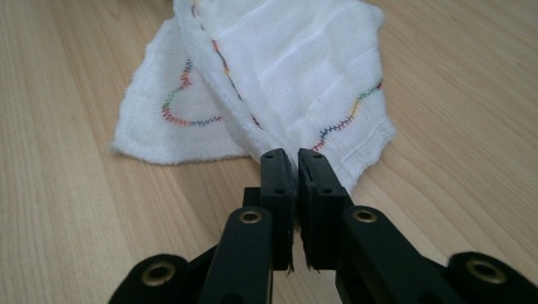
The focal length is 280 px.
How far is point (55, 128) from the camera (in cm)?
15.7
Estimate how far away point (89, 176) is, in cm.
14.4
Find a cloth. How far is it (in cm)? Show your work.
Position in the image: (283, 53)
Opposite edges: (142, 65), (383, 99)
Size in pixels = sqrt((383 - 142)^2 + (99 - 65)^2) = 243 px
True size ≈ 16.4 cm
Depth = focal length * true size / size in pixels = 280 * 16.4 / 243 = 18.9 cm
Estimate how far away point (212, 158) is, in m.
0.156
